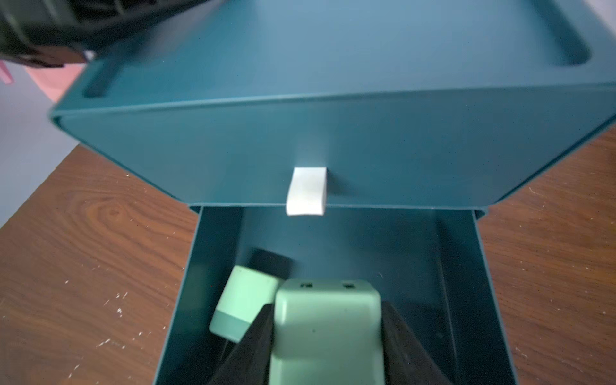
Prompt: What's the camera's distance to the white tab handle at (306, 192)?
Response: 3.4 in

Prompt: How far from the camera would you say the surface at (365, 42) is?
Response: 3.2 in

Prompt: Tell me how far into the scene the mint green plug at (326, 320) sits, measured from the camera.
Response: 3.1 in

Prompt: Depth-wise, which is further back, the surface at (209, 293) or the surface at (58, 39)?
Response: the surface at (209, 293)

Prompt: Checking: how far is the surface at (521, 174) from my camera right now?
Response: 3.5 in

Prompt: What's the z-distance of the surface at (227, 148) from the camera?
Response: 3.3 in

